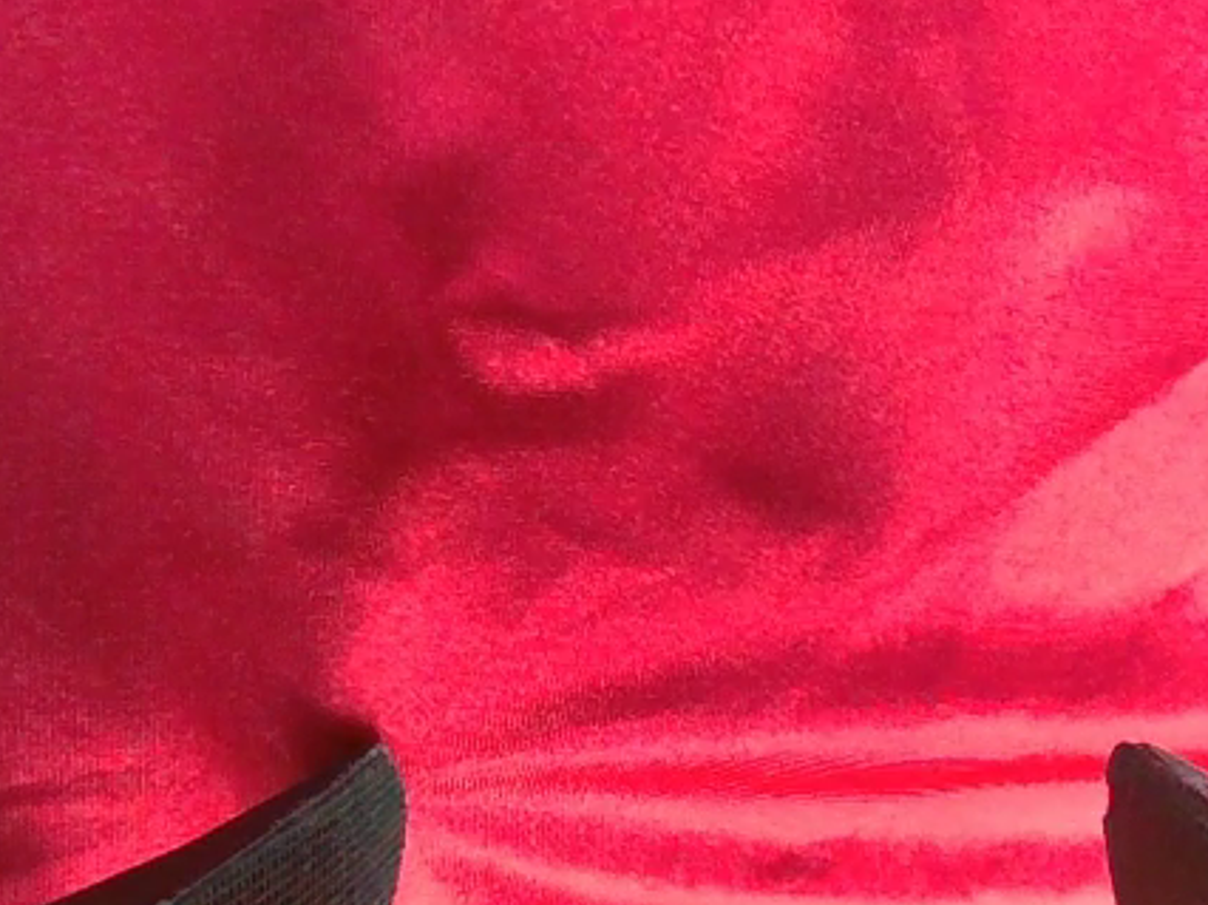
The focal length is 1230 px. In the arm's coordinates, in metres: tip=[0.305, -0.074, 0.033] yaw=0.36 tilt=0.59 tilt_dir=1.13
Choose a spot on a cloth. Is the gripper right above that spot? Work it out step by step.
Cloth: pixel (784, 378)
Going straight down, the gripper lands at: (684, 701)
Error right in the picture ~ 0.013 m
Error up in the picture ~ 0.043 m
Picture right, in the arm's axes = (cos(yaw), sin(yaw)) = (cos(0.36), sin(0.36)) = (0.936, 0.352)
Picture up, in the arm's axes = (-sin(yaw), cos(yaw)) = (-0.352, 0.936)
Move = error right * picture right + error up * picture up = 0.013 * (0.936, 0.352) + 0.043 * (-0.352, 0.936) = (-0.003, 0.045) m
Target = tip + move = (0.305, -0.074) + (-0.003, 0.045) = (0.302, -0.029) m
Distance to move = sqrt((-0.003)**2 + 0.045**2) = 0.045 m
Lined up (within 0.02 m)? 0.045 >= 0.02, so no
